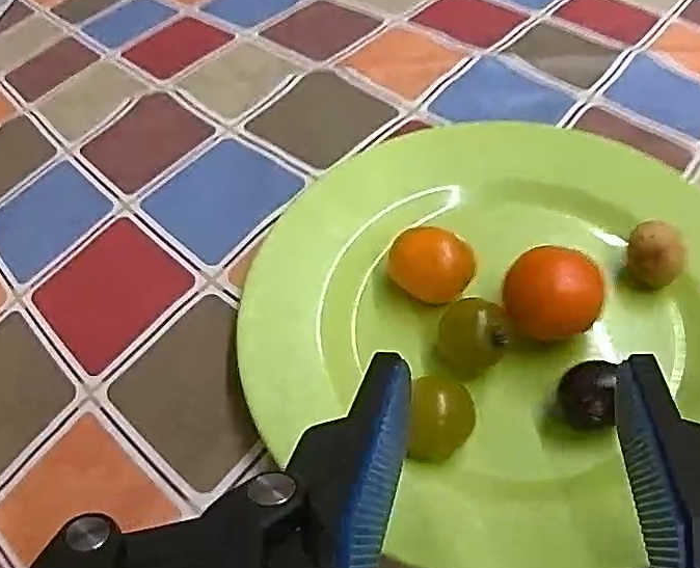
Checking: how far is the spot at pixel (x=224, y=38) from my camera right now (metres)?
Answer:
~0.415m
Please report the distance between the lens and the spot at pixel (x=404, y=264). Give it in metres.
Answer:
~0.244m
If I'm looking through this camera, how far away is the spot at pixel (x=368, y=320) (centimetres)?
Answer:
~25.2cm
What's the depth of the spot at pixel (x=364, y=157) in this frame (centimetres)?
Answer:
~29.1cm
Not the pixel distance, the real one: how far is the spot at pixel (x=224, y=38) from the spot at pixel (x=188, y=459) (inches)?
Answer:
~11.7in
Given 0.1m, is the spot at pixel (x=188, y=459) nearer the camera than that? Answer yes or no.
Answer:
no
